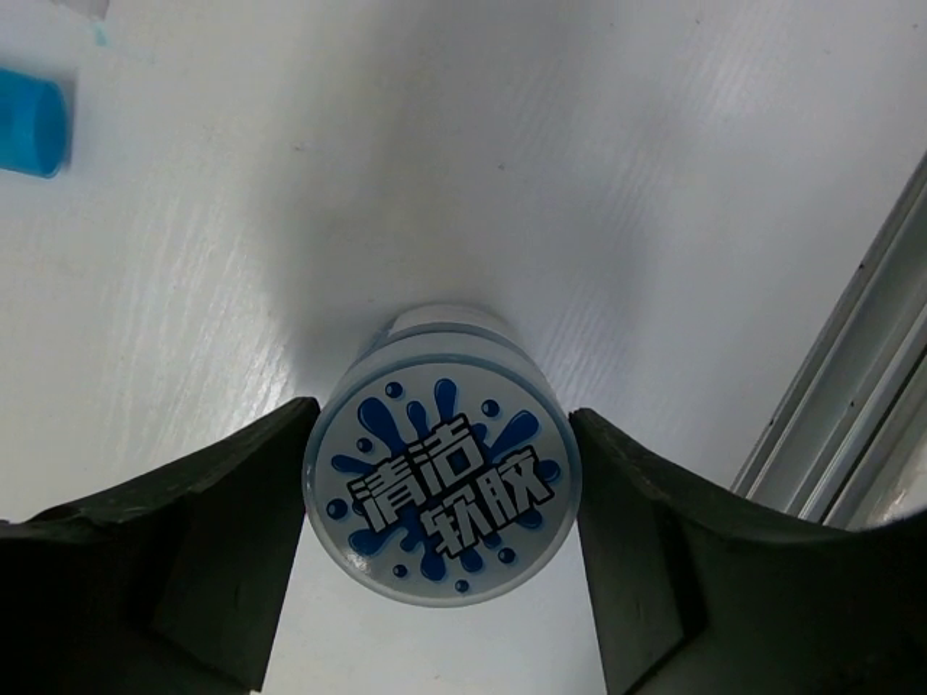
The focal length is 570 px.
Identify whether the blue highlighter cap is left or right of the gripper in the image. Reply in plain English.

Easy: left.

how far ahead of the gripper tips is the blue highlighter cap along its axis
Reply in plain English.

2.3 inches along the approach axis.

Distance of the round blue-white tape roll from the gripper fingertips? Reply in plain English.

Around 1.1 inches to the round blue-white tape roll.

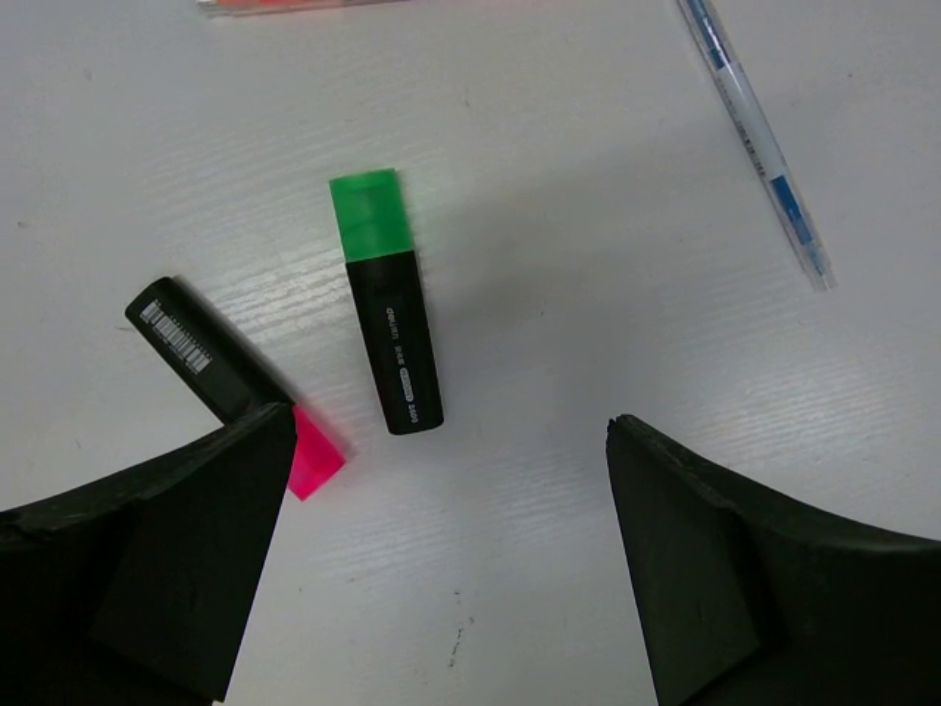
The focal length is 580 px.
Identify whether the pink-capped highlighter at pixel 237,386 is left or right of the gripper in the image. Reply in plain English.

Easy: left.

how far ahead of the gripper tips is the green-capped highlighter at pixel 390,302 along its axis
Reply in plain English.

3.0 inches along the approach axis.

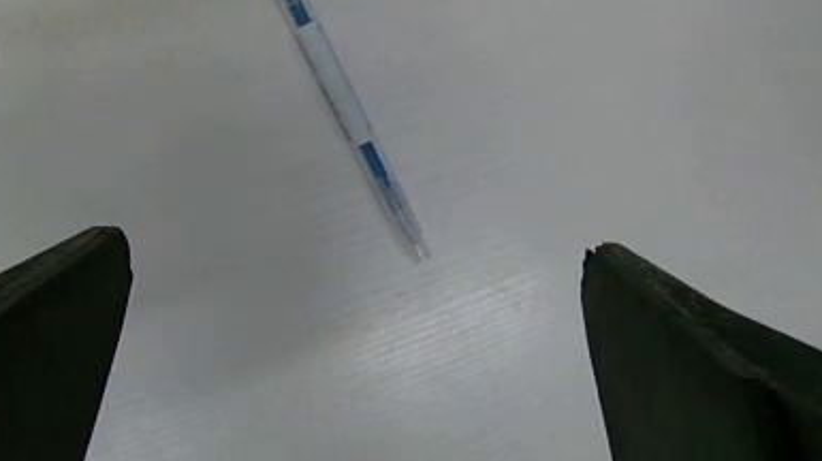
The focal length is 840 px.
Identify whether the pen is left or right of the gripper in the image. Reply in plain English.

Easy: left.

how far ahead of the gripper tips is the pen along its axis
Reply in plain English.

5.4 inches along the approach axis.

